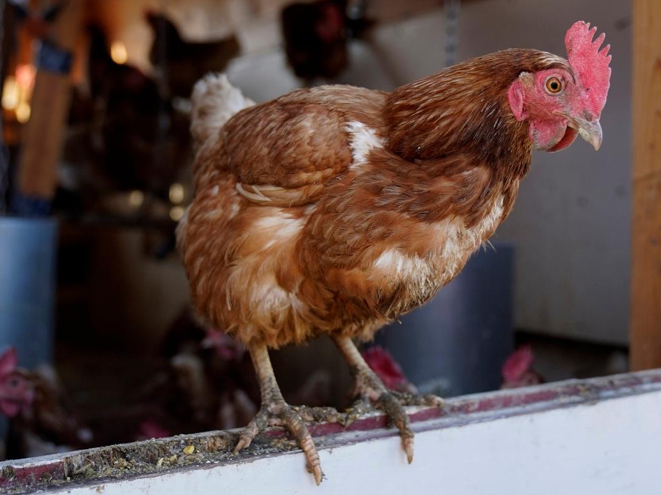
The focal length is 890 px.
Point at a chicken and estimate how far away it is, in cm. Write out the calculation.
Location: (366, 201)
Endpoints: (200, 312), (601, 43)
Apparent size = sqrt((601 - 200)^2 + (312 - 43)^2) = 483 px
Real size ≈ 37.0 cm
Distance from the camera = focal length * real size / apparent size = 890 * 37.0 / 483 = 68.2 cm
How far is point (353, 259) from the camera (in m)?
0.66
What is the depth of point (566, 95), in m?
0.63
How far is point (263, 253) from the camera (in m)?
0.70
